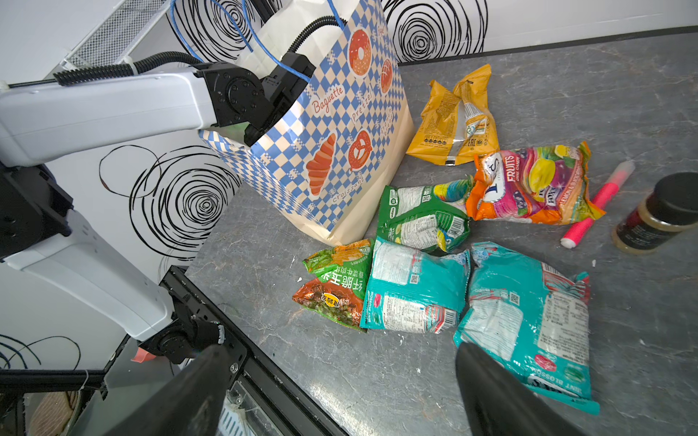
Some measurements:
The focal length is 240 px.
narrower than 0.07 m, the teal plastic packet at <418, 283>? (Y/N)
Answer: N
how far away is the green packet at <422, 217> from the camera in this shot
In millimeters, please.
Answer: 361 mm, roughly.
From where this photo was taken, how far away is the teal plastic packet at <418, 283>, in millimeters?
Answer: Around 323 mm.
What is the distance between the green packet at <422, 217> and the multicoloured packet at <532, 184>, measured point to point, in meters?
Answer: Best guess: 0.152 m.
